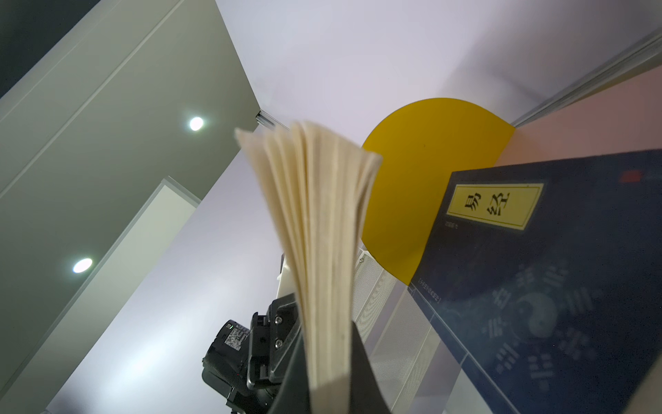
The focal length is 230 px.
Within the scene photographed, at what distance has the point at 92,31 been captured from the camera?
3.680 feet

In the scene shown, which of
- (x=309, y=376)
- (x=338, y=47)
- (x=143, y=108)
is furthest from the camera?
(x=143, y=108)

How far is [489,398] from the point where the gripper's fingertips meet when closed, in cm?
9.7

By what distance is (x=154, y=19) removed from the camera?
4.221ft

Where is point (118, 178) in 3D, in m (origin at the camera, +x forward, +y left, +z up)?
(1.542, 1.385, 0.139)

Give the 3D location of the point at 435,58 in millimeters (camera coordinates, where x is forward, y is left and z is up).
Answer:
(285, -135, 165)

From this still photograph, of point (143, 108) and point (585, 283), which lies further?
point (143, 108)

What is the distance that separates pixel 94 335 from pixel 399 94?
1.24 metres

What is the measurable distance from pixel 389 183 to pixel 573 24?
194 mm

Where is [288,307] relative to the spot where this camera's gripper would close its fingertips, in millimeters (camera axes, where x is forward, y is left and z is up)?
(139, 38, -49)

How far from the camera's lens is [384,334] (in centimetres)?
69.8

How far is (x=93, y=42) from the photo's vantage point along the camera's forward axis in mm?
1140

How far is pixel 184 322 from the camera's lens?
695mm

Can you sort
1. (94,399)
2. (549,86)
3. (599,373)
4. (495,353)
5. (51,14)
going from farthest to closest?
(51,14) → (94,399) → (549,86) → (495,353) → (599,373)

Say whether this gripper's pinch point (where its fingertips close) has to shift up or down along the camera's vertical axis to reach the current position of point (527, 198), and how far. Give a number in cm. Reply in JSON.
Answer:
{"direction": "up", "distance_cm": 5.2}

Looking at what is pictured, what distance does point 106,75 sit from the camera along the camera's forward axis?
1.24m

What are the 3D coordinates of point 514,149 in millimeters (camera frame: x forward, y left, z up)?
(236, -191, 49)

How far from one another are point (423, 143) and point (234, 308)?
700 millimetres

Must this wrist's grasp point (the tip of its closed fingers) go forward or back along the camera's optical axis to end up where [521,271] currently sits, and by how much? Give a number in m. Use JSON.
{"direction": "forward", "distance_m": 0.038}

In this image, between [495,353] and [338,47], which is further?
[338,47]

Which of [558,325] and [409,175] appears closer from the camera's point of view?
[558,325]

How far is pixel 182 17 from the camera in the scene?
4.551 feet

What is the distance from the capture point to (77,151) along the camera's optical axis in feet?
4.26

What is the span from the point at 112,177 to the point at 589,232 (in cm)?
207.1

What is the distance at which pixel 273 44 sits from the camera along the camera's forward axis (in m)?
0.45

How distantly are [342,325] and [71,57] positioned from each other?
1.74 meters

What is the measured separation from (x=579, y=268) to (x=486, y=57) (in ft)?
0.78
